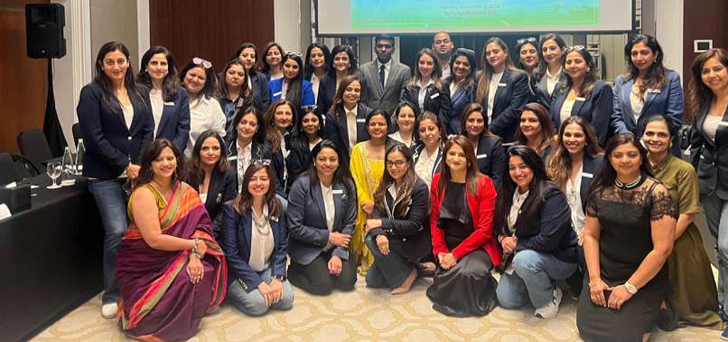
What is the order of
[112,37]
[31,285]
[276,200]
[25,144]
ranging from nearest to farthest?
[31,285] → [276,200] → [25,144] → [112,37]

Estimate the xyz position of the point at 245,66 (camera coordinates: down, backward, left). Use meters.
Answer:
(-0.72, -4.73, 0.82)

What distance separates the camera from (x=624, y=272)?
10.2 ft

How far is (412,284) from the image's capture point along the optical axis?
4.07m

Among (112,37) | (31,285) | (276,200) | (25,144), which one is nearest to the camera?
(31,285)

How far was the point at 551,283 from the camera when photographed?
354cm

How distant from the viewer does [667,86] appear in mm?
4027

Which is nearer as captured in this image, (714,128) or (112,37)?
(714,128)

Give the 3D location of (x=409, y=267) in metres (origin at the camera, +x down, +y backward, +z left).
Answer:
(0.56, -4.00, -0.27)

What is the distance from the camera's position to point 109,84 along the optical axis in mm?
3628

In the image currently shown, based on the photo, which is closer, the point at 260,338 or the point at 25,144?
the point at 260,338

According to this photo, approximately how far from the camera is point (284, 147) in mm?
4600

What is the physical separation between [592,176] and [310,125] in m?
1.79

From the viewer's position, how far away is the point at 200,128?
14.0ft

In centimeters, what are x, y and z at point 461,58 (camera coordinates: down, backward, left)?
(-80, -485, -69)

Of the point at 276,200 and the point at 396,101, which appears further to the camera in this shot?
the point at 396,101

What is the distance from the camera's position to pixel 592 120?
416cm

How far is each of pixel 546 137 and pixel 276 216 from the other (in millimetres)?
1639

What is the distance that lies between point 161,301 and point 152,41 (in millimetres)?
4973

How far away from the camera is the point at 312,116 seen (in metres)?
4.42

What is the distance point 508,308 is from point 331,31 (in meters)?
4.33

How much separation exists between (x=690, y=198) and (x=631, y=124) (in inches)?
37.4

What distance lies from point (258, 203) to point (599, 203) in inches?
69.7
